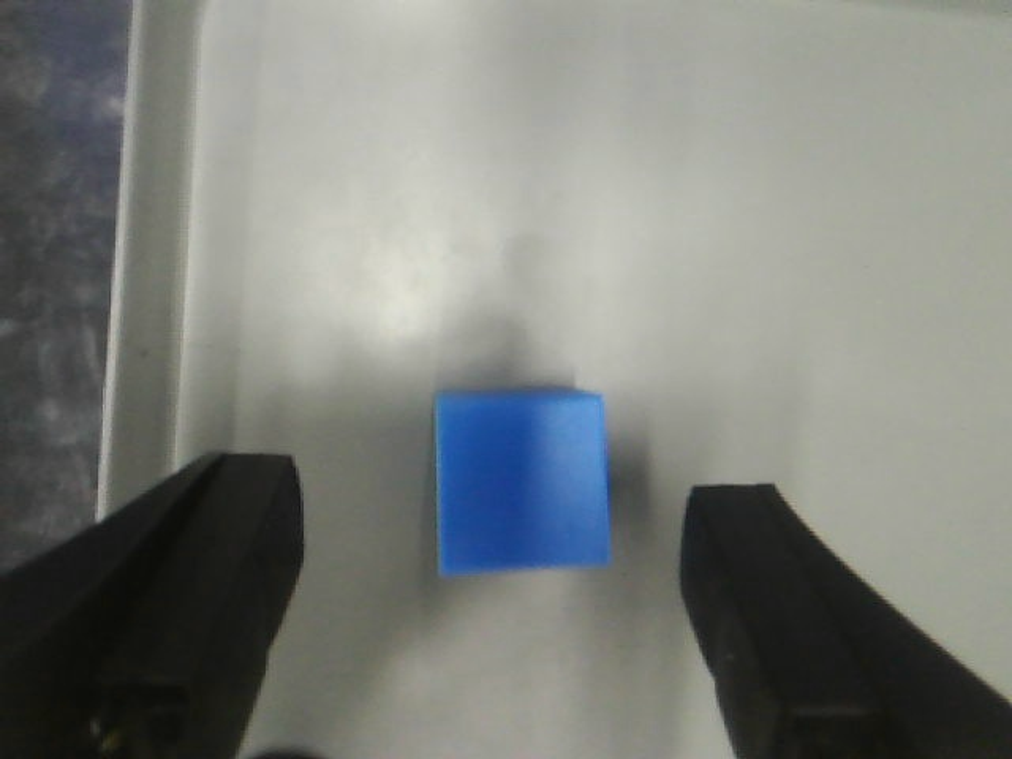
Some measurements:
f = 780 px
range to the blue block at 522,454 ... 155 millimeters
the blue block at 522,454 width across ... 34 millimeters
